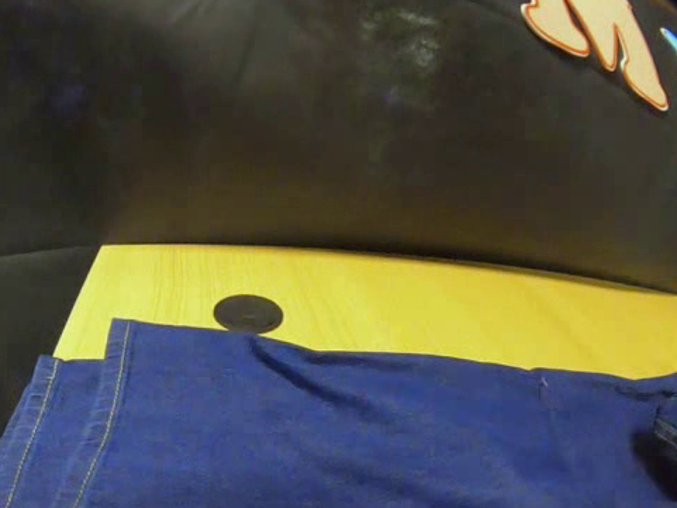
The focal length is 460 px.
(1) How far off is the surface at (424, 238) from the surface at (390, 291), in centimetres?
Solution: 9.6 cm.
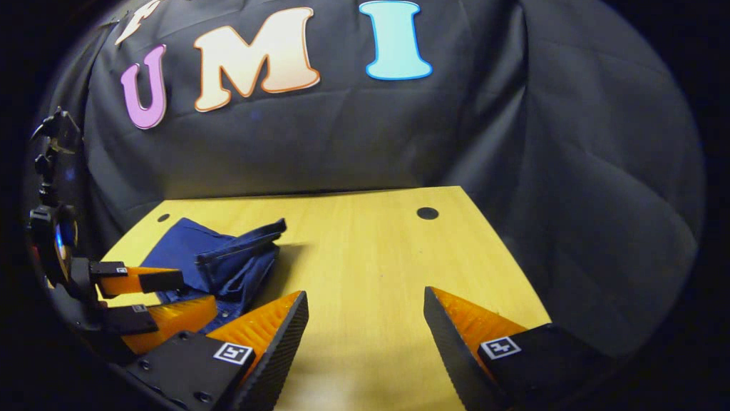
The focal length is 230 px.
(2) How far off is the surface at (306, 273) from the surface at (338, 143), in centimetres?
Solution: 33.2 cm.
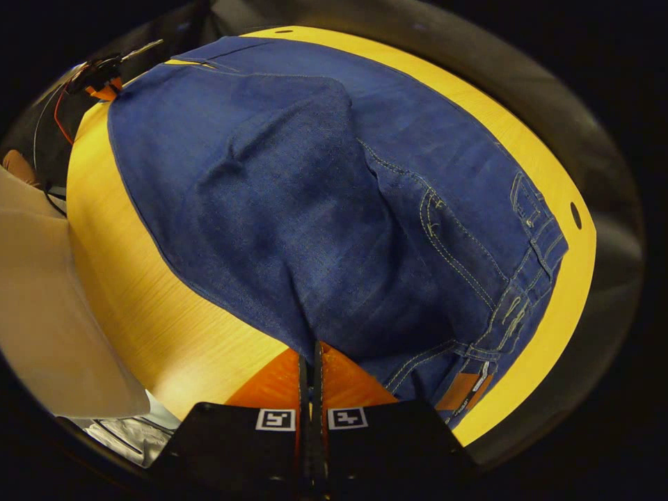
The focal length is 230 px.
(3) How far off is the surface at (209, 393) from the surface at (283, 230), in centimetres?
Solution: 15.6 cm.
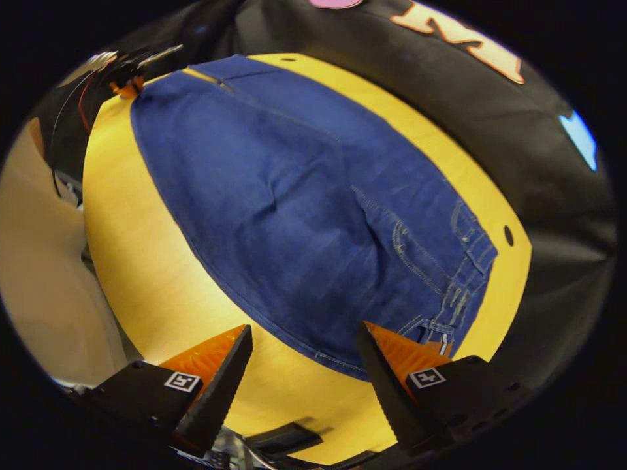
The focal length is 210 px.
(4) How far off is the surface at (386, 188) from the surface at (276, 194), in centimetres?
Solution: 13.8 cm.
